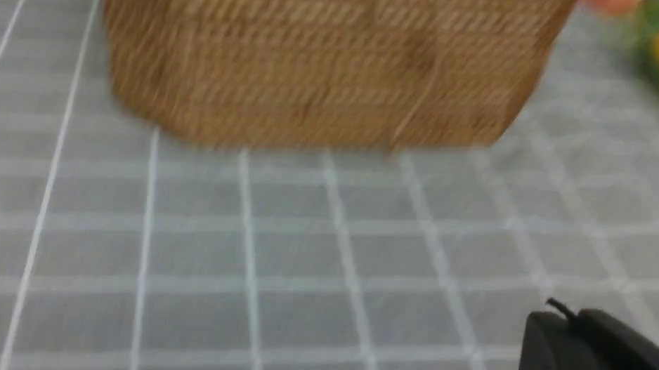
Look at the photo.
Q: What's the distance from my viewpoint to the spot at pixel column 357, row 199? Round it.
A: 33 centimetres
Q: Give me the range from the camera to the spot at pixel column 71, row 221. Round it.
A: 28 centimetres
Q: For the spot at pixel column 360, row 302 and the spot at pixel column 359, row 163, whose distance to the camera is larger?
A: The spot at pixel column 359, row 163
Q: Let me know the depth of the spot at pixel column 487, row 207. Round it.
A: 34 centimetres
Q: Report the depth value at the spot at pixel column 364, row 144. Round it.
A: 36 centimetres
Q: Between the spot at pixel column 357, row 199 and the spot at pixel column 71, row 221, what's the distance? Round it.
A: 14 centimetres
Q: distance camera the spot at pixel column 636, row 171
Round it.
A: 39 centimetres
